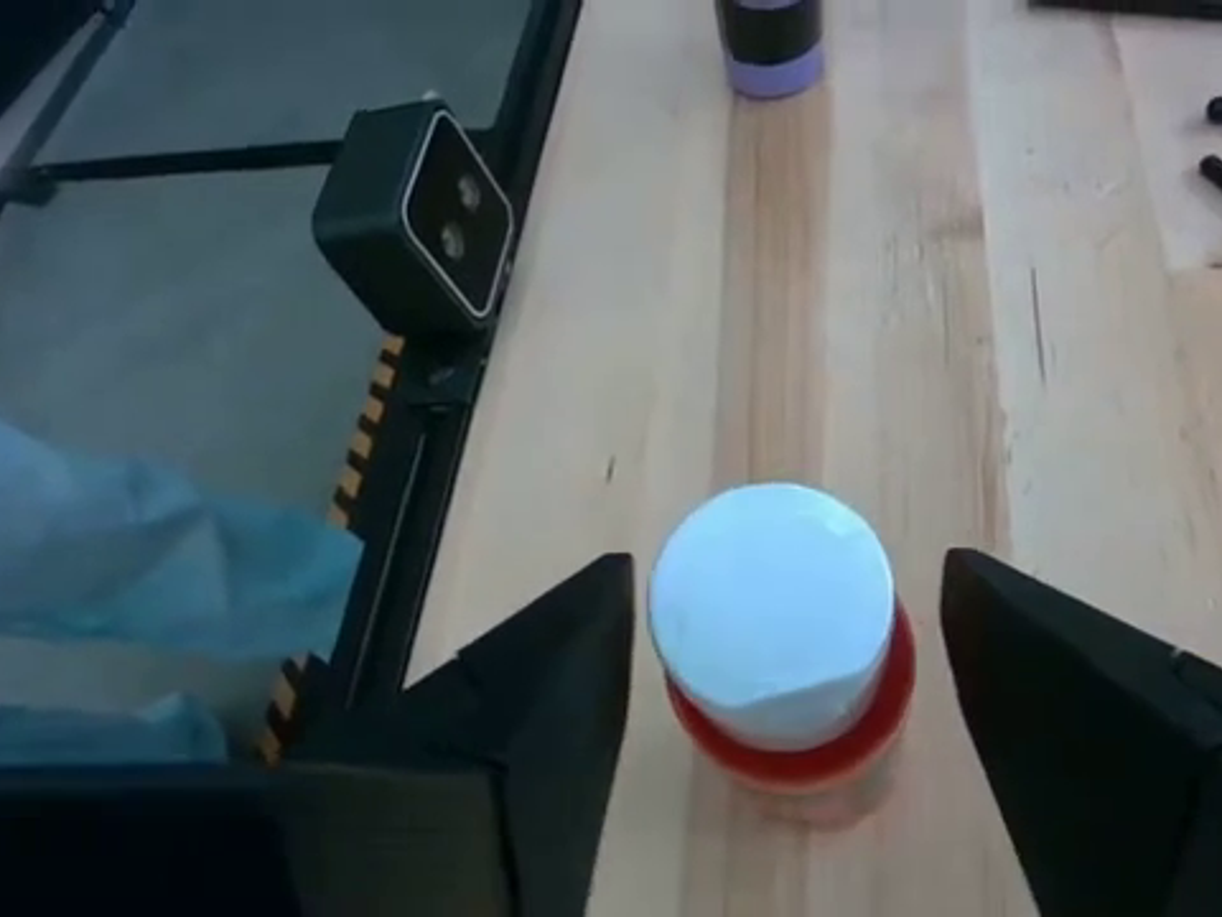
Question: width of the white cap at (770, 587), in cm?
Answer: Side to side, the width of the white cap at (770, 587) is about 2.6cm.

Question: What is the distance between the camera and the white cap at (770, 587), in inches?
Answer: The distance between the lens and the white cap at (770, 587) is 3.5in.

